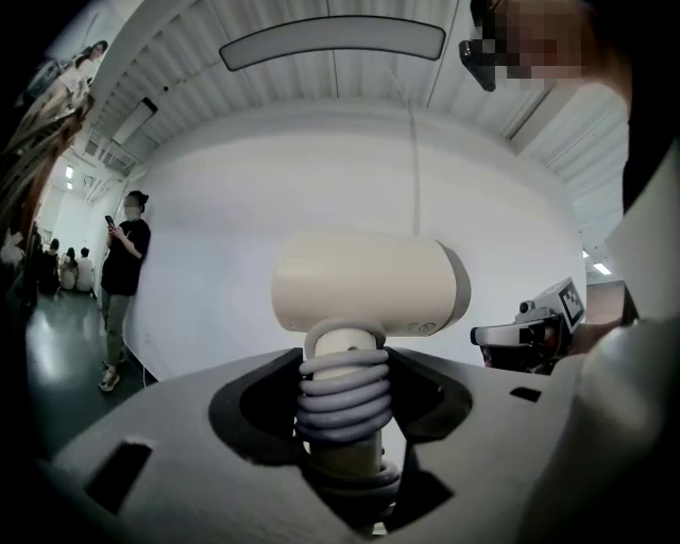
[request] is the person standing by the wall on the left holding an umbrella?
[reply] no, they're holding what looks like a phone.
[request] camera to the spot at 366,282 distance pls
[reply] 3.8 in
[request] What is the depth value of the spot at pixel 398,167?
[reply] 30.7 in
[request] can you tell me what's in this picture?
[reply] a fisheye view of a pale hair dryer-like object with its cord wrapped around the handle, resting in a gripper, with a white wall behind it and a few people around the room.
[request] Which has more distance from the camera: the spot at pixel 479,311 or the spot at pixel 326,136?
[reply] the spot at pixel 326,136
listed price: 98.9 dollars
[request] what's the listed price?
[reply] 98.9 dollars
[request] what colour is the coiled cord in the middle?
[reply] grey
